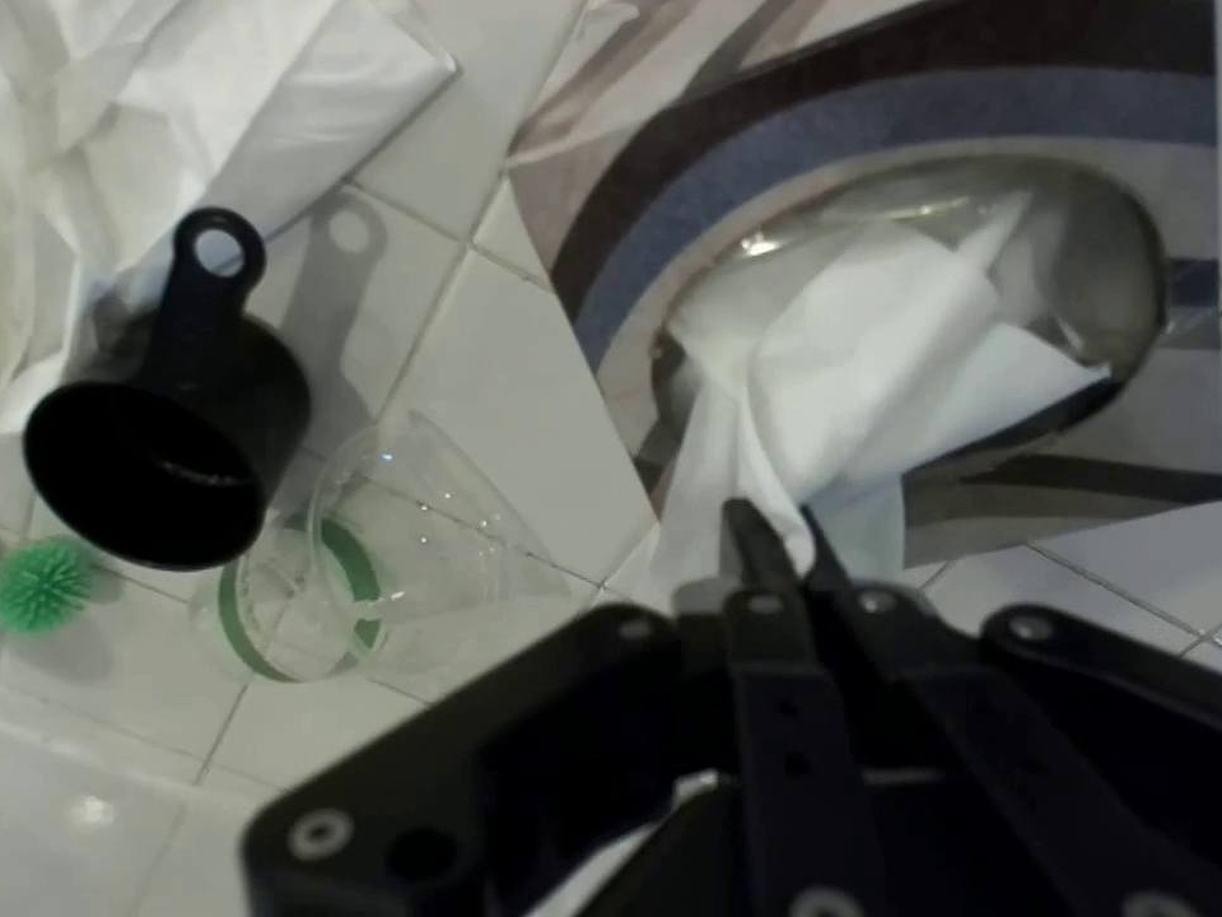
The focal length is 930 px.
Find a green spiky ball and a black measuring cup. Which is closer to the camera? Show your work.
Green spiky ball: pixel (42, 585), depth ≈ 38.5 cm
Black measuring cup: pixel (166, 434), depth ≈ 34.9 cm
Comparison: 34.9 < 38.5
Answer: black measuring cup
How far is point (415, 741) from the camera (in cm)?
9.9
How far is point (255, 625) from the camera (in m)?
0.336
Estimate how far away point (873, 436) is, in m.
0.162
